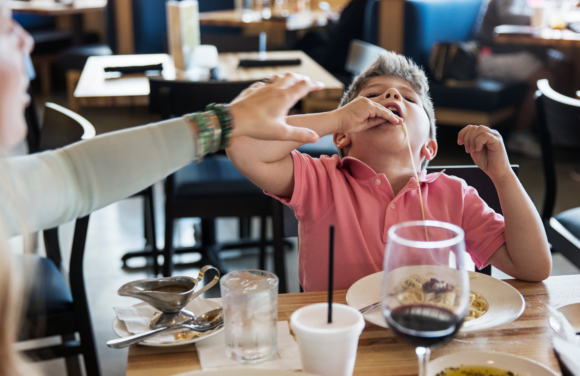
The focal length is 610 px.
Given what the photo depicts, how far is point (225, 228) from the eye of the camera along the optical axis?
12.2 ft

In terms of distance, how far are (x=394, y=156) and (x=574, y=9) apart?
535cm

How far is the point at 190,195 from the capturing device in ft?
7.92

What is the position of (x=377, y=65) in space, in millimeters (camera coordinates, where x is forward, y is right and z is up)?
(1479, 212, 295)

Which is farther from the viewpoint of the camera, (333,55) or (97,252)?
(333,55)

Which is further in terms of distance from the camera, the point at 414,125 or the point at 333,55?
the point at 333,55

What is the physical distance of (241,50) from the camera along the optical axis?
4043 mm

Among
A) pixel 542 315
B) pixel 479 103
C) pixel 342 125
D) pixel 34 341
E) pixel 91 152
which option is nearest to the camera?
pixel 91 152

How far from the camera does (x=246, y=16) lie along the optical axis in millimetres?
5770

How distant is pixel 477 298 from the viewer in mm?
1044

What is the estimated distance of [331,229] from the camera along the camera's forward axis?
2.50 feet

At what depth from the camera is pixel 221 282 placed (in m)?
0.91

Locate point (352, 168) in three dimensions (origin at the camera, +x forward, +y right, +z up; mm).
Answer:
(1387, 143, 44)

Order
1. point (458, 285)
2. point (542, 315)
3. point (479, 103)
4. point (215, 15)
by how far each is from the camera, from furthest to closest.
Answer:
point (215, 15)
point (479, 103)
point (542, 315)
point (458, 285)

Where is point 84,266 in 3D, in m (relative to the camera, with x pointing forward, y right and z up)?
(3.14, -1.08, -0.41)

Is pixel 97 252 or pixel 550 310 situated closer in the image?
pixel 550 310

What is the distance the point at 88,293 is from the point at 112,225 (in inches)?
36.4

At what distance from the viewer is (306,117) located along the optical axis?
131 centimetres

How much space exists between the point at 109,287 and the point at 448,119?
310 cm

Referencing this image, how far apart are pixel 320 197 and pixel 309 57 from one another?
3.06 metres

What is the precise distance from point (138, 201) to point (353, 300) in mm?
3280

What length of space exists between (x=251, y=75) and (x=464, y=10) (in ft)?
10.1

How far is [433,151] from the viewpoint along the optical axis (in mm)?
1509
